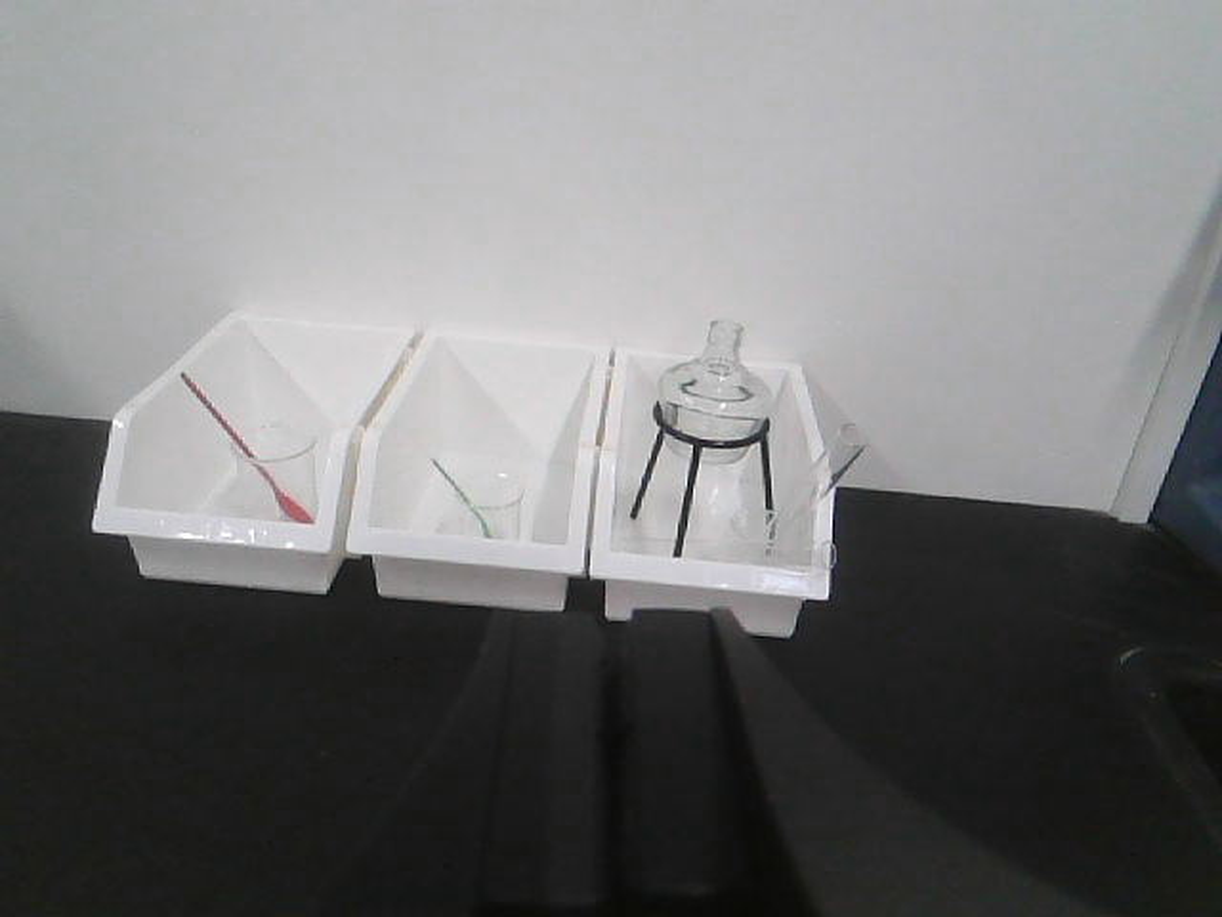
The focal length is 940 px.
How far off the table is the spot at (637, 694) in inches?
About 13.6 inches
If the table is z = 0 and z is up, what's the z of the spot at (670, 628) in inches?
About 13.6 inches
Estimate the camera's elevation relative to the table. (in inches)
About 16.4 inches
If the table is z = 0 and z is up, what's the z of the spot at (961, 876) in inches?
About 14.1 inches
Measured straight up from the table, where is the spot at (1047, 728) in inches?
About 0.0 inches
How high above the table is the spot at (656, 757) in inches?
About 13.7 inches
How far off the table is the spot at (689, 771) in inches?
About 13.7 inches
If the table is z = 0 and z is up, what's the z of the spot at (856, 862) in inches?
About 14.1 inches
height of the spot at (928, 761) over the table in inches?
About 0.0 inches
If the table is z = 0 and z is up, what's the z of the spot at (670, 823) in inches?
About 13.7 inches
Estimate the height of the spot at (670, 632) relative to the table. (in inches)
About 13.6 inches
